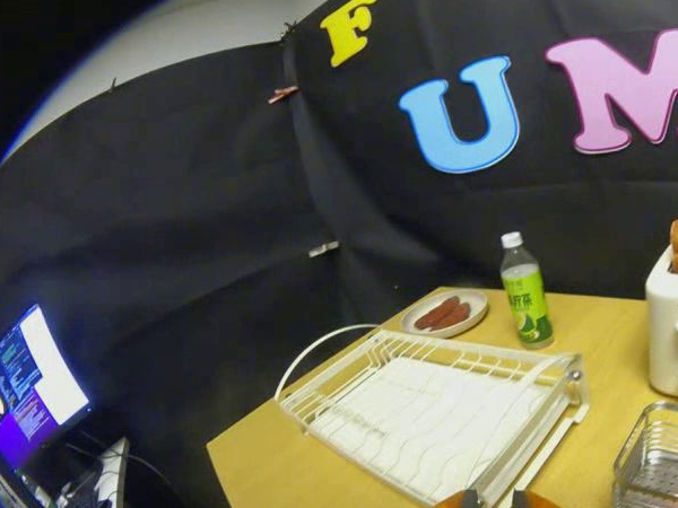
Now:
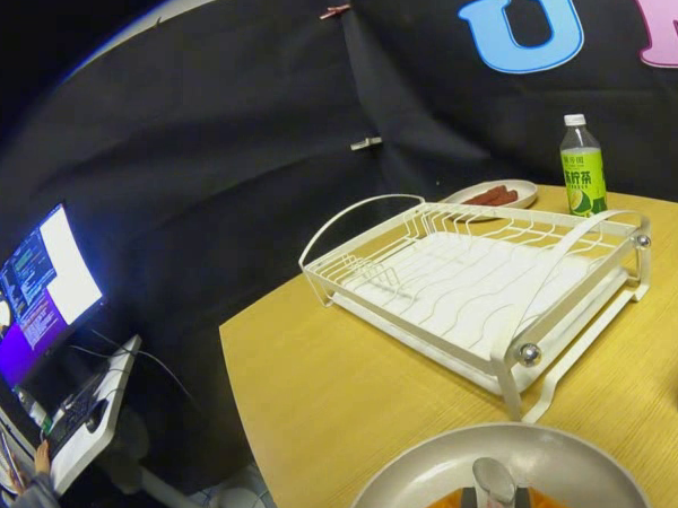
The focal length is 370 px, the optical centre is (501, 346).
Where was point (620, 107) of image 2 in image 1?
[558, 201]
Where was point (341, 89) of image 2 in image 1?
[296, 192]
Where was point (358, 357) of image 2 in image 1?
[341, 485]
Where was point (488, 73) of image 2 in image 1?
[432, 173]
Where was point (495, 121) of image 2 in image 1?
[443, 223]
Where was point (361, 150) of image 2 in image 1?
[319, 256]
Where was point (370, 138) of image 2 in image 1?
[326, 243]
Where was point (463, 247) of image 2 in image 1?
[424, 376]
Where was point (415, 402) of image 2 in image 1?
out of view
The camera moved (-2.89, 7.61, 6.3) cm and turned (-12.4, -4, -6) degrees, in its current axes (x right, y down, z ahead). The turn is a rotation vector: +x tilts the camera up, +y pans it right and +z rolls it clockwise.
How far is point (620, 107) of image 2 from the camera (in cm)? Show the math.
Match in image 1: (558, 201)
Lens distortion: too large to triangulate
Depth ≈ 54.9 cm
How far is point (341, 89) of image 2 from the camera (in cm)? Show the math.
Match in image 1: (296, 192)
Lens distortion: too large to triangulate
Depth ≈ 76.1 cm
